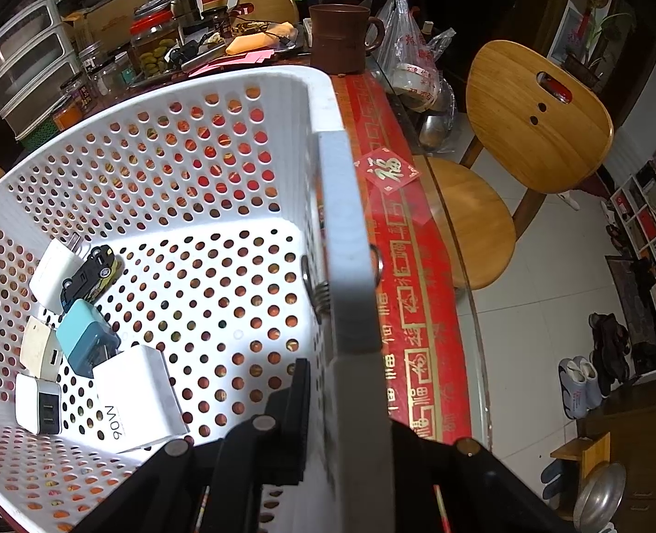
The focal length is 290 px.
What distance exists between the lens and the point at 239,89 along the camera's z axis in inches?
4.98

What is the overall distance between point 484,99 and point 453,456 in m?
0.821

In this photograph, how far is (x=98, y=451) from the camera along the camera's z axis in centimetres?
12.1

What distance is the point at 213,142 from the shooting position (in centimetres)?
15.4

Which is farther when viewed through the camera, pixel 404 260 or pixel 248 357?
pixel 404 260

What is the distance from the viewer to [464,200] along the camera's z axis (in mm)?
749

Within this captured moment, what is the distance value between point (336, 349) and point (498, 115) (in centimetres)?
81.3

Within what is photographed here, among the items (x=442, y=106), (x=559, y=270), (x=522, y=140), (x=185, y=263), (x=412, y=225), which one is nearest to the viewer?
(x=185, y=263)

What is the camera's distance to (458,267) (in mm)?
213

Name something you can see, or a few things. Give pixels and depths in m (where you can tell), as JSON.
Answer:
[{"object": "basket floor", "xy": [240, 300], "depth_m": 0.185}, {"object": "glass table", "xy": [443, 236]}]

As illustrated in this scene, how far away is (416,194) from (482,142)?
631 mm

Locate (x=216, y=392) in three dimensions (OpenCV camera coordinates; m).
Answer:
(-0.070, 0.078, 0.155)

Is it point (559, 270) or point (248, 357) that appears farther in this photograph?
point (559, 270)

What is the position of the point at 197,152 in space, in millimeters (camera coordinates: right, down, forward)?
(-82, -75, 159)

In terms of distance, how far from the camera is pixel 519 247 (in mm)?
1120

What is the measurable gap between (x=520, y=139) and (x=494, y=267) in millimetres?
357

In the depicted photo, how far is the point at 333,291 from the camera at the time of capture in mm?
62

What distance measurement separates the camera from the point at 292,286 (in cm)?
19.0
